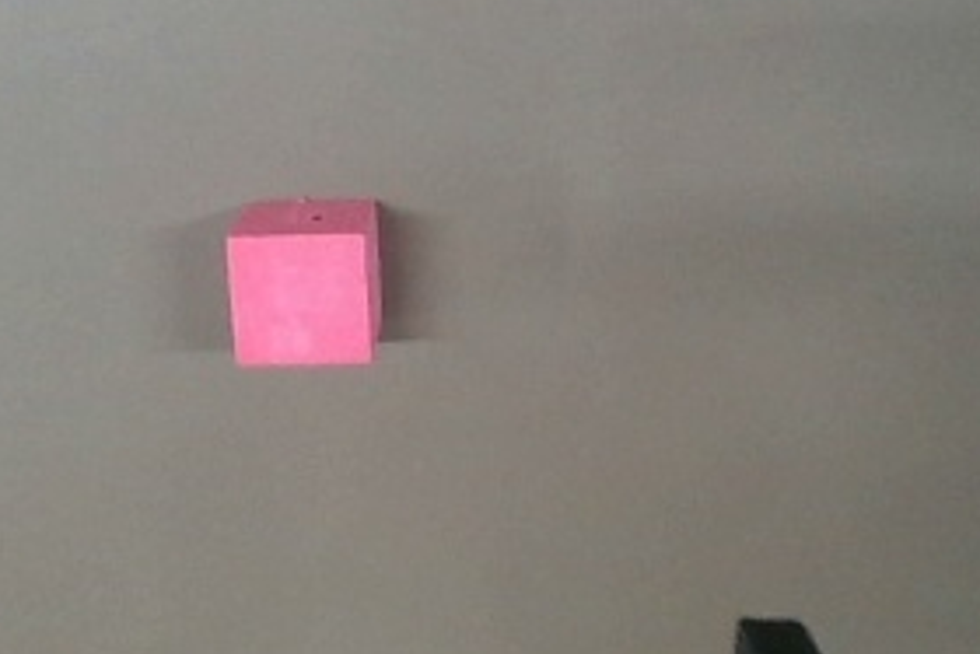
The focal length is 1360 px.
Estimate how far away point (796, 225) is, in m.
0.625
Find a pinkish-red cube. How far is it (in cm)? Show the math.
Position in the image: (306, 257)
Edges: (229, 283), (379, 283)
Size in pixels = 379 - 229 = 150 px
Real size ≈ 6.5 cm
Distance from the camera = focal length · real size / size in pixels = 1360 · 6.5 / 150 = 58.9 cm
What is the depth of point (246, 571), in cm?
67.3
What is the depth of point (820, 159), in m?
0.618
